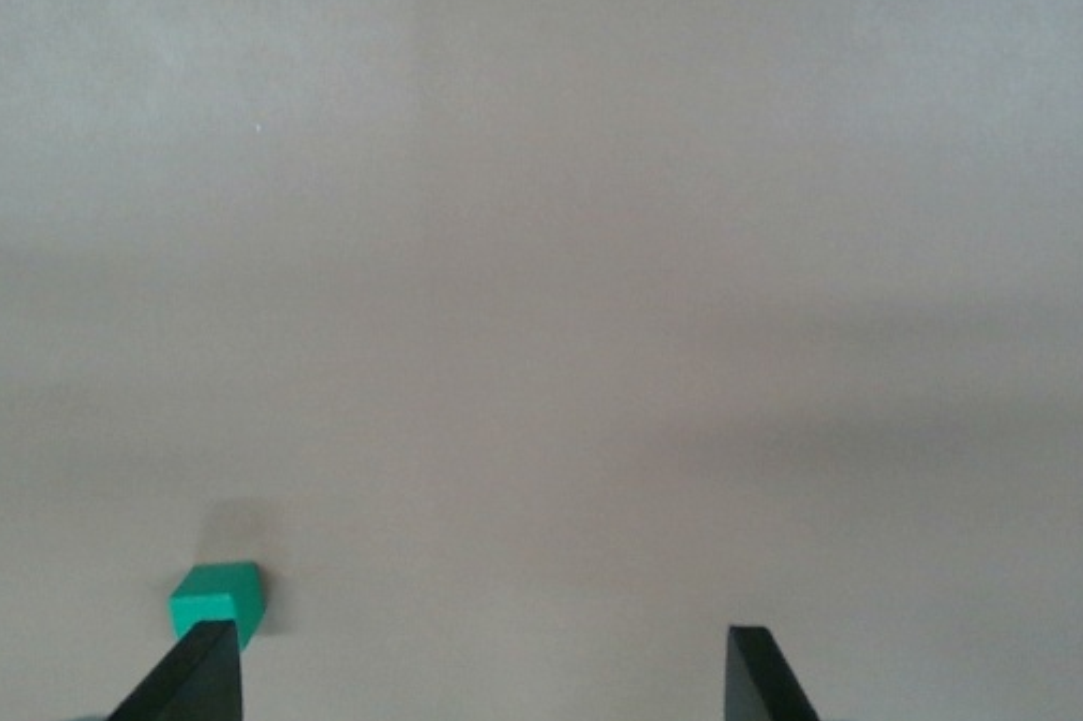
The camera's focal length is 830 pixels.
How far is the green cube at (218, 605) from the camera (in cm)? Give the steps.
Actual size ≈ 6.8 cm
Opposite edges: (170, 605), (264, 605)
Size in pixels = 264 − 170 = 94 px
Depth = focal length × actual size / size in pixels = 830 × 6.8 / 94 = 60.0 cm
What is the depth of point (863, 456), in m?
0.633
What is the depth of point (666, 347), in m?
0.609
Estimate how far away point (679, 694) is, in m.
0.685
